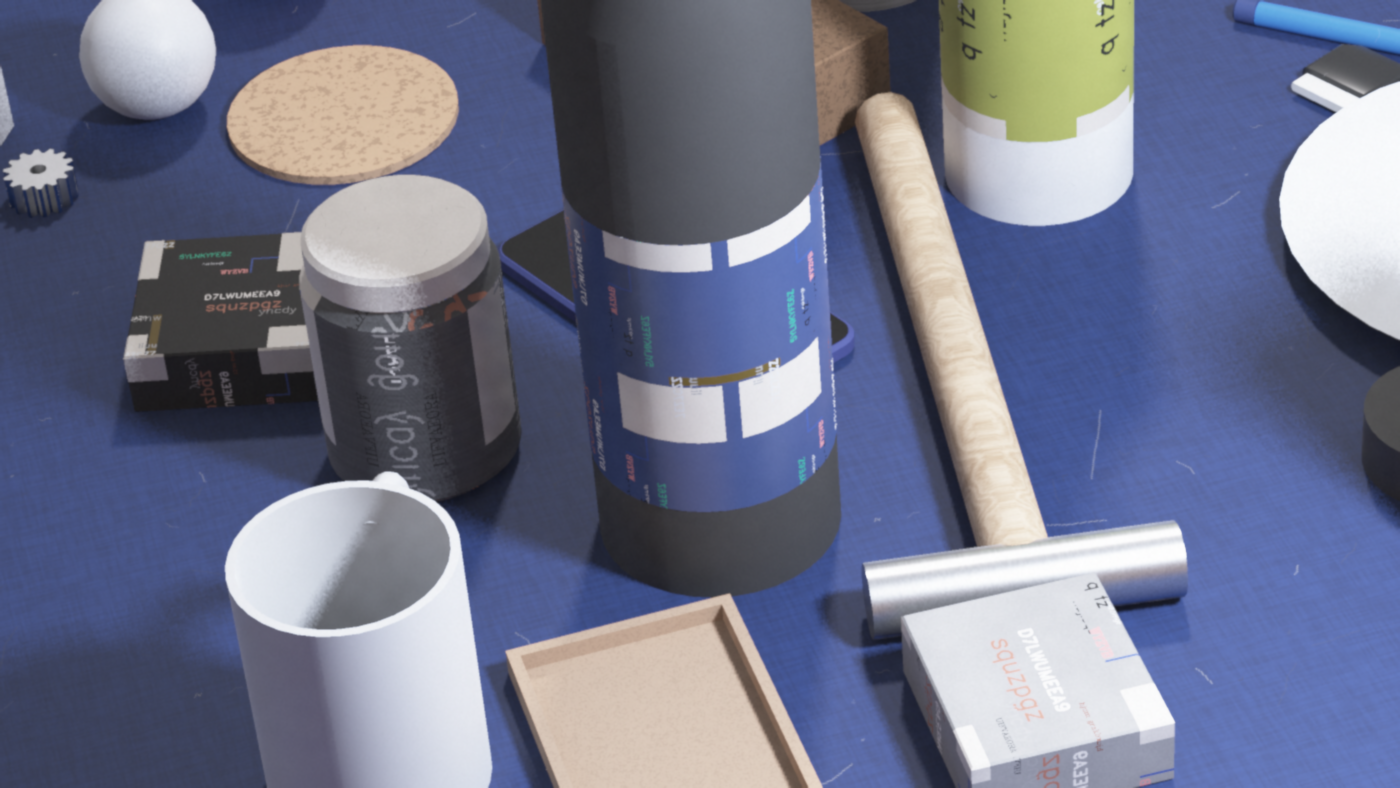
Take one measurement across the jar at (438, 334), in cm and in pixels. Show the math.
Physical span ≈ 7.1 cm
Edges: (311, 351), (508, 326)
Span in pixels = √((508 − 311)² + (351 − 326)²) = 199 px
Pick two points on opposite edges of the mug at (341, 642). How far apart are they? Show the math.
Physical span ≈ 7.4 cm
Edges: (242, 657), (471, 624)
Span in pixels = √((471 − 242)² + (657 − 624)²) = 231 px
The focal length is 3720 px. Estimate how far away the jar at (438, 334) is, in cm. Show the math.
Depth = focal length × physical span / span in pixels = 3720 × 7.1 / 199 = 132.7 cm
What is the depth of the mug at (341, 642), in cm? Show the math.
Depth = focal length × physical span / span in pixels = 3720 × 7.4 / 231 = 119.2 cm
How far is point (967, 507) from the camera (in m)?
1.326
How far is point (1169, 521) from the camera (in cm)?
129.8
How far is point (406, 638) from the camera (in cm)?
117.9
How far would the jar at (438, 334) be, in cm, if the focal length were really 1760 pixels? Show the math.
Depth = focal length × physical span / span in pixels = 1760 × 7.1 / 199 = 62.8 cm
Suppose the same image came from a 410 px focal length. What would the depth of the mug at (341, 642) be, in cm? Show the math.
Depth = focal length × physical span / span in pixels = 410 × 7.4 / 231 = 13.1 cm
